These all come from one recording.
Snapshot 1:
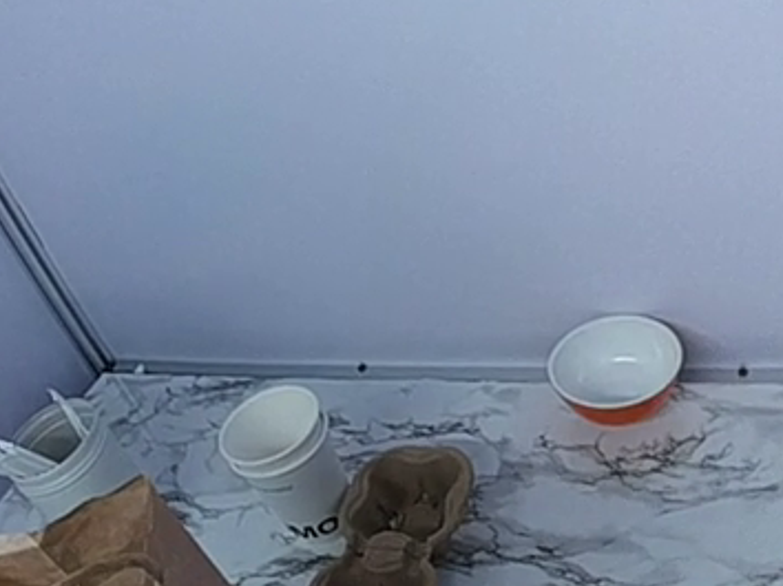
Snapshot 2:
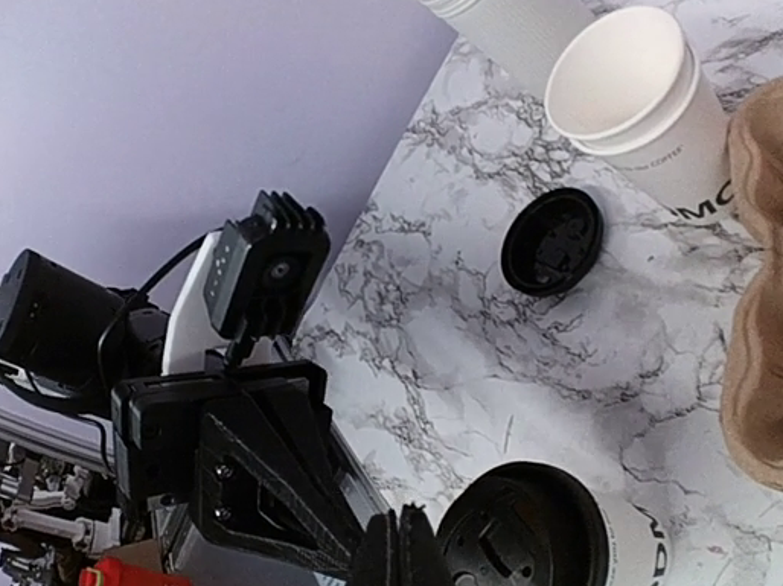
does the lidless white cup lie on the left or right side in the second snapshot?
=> right
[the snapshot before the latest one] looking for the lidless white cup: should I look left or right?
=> left
